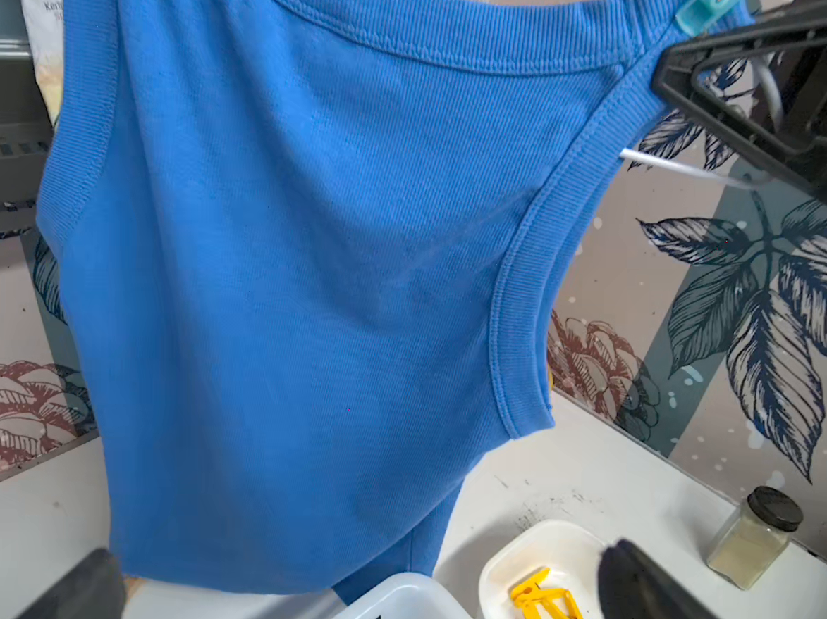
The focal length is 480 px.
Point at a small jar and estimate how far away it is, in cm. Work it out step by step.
Location: (753, 538)
Edge pixels: (722, 574), (788, 496)
Size in pixels = √((788 − 722)² + (574 − 496)²) = 102 px
Actual size ≈ 10.9 cm
Depth = focal length × actual size / size in pixels = 480 × 10.9 / 102 = 51.3 cm
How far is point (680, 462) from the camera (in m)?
0.727
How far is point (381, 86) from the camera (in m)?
0.205
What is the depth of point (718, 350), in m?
0.652
